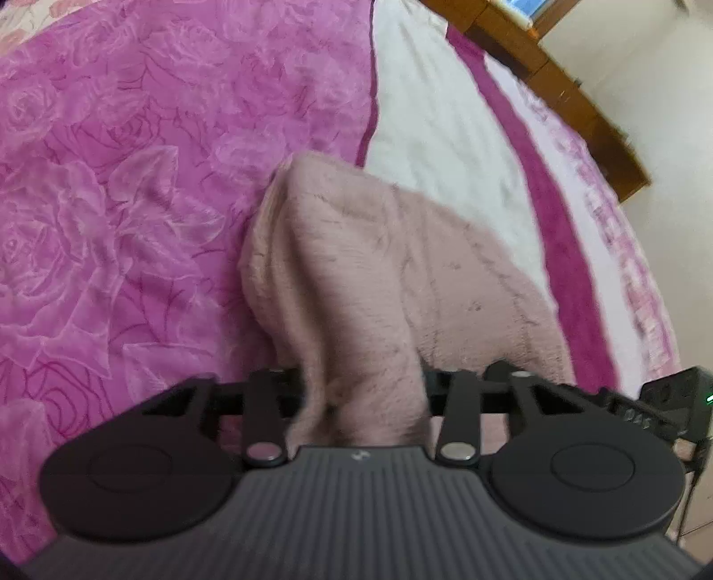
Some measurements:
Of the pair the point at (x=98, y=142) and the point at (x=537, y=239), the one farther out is the point at (x=537, y=239).
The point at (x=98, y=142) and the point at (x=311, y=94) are 21 cm apart.
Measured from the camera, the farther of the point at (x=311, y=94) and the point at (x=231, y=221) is the point at (x=311, y=94).
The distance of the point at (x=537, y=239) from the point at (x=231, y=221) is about 40 cm.
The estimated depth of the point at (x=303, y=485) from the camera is 5 cm.
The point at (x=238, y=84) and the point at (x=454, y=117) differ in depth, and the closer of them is the point at (x=238, y=84).
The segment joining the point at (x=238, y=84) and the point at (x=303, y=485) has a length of 30 cm.
